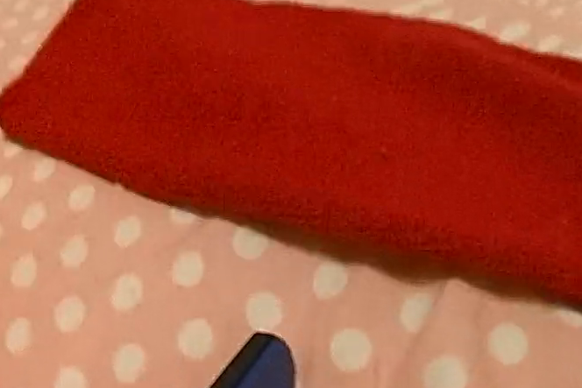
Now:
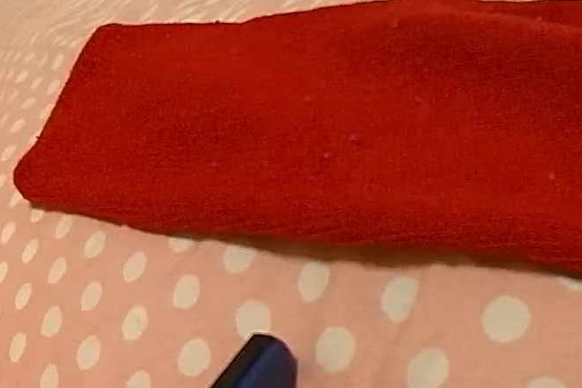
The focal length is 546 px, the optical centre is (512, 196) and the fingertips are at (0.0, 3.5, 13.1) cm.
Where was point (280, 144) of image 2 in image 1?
[300, 136]
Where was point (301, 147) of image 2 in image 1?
[323, 145]
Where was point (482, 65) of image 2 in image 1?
[503, 105]
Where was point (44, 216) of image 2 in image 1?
[21, 153]
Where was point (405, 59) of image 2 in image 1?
[430, 82]
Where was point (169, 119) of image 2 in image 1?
[178, 83]
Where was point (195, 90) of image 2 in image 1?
[208, 60]
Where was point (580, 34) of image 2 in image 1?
out of view
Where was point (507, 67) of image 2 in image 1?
[526, 113]
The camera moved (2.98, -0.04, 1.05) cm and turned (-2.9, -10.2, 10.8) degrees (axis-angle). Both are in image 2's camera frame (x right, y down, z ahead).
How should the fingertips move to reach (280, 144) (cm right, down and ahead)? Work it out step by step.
Same point in image 1: (300, 136)
Lens distortion: noticeable, but triangulation still works here
Corrected for the turn = (300, 136) rotated by (2.9, 10.2, -10.8) degrees = (395, 142)
Shift in x = 395 - 280 = 115 px
Pixels from centre = 395 - 512 = -117 px
Depth = (focal length * move right - pixels from centre * move ahead) / shift = (546 * 2.98 - (-117) * 1.05) / 115 = (1627.08 - (-122.85)) / 115 = 1749.93 / 115 = 15.2 cm
Right of the camera ≈ -6.9 cm
Down from the camera ≈ -1.6 cm
Offset = (right, down, depth) - fingertips = (-6.9, -1.6, 15.2) - (0.0, 3.5, 13.1) = (-6.9, -5.1, 2.1) cm
Is that point where the fingertips would close? no
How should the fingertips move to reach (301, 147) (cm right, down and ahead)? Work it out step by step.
Same point in image 1: (323, 145)
Lens distortion: noticeable, but triangulation still works here
Corrected for the turn = (323, 145) rotated by (2.9, 10.2, -10.8) degrees = (417, 146)
Shift in x = 417 - 301 = 116 px
Pixels from centre = 417 - 512 = -95 px
Depth = (focal length * move right - pixels from centre * move ahead) / shift = (546 * 2.98 - (-95) * 1.05) / 116 = (1627.08 - (-99.75)) / 116 = 1726.83 / 116 = 14.9 cm
Right of the camera ≈ -6.1 cm
Down from the camera ≈ -1.4 cm
Offset = (right, down, depth) - fingertips = (-6.1, -1.4, 14.9) - (0.0, 3.5, 13.1) = (-6.1, -4.9, 1.8) cm
Is that point where the fingertips would close? no
